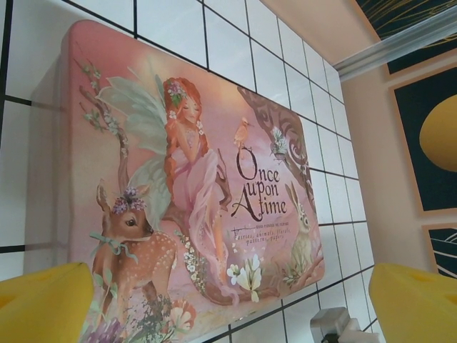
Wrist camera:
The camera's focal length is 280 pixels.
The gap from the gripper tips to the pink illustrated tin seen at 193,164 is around 0.104 metres.
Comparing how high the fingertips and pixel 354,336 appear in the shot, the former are higher.
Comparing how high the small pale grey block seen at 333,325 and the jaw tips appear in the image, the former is lower.
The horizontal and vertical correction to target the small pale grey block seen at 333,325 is 0.082 metres to the right and 0.135 metres down.
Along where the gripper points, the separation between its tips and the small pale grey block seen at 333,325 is 0.077 metres.
